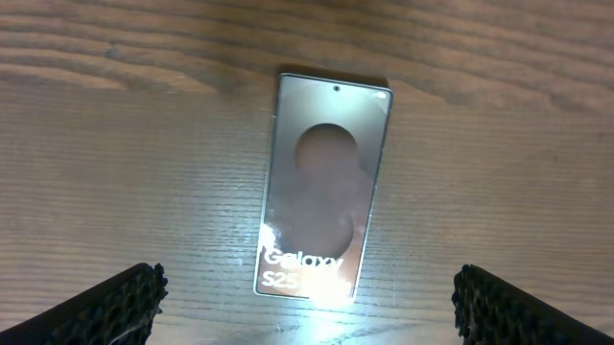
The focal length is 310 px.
Sideways and up-down adjustment to point the claw at the phone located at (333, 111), in cm? Reply in plain English. 1.6 centimeters right and 1.7 centimeters up, roughly.
The phone — how far ahead of the fingertips along the approach axis, in cm? Reply in plain English. I'd say 13.4 centimeters.
